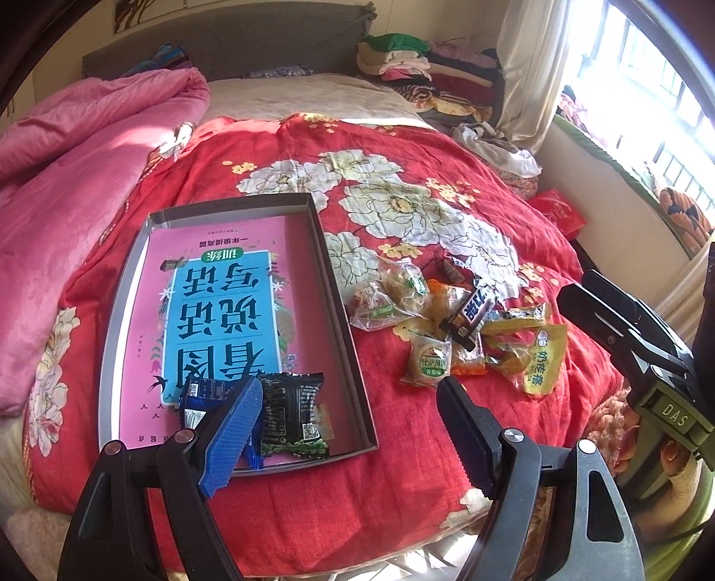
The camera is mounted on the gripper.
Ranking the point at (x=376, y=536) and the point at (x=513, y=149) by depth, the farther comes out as the point at (x=513, y=149).
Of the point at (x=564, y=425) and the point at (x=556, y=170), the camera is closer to the point at (x=564, y=425).
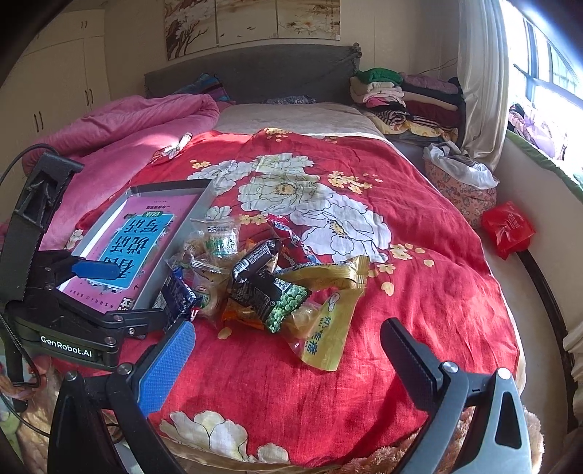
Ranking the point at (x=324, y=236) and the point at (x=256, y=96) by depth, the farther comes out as the point at (x=256, y=96).
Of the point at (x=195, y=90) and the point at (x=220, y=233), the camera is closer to the point at (x=220, y=233).
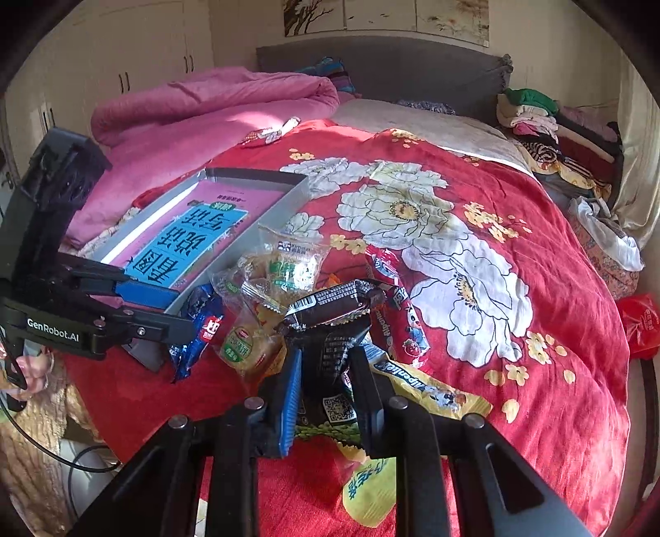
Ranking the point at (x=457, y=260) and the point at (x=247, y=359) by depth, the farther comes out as the point at (x=457, y=260).
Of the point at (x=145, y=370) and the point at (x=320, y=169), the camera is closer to the point at (x=145, y=370).
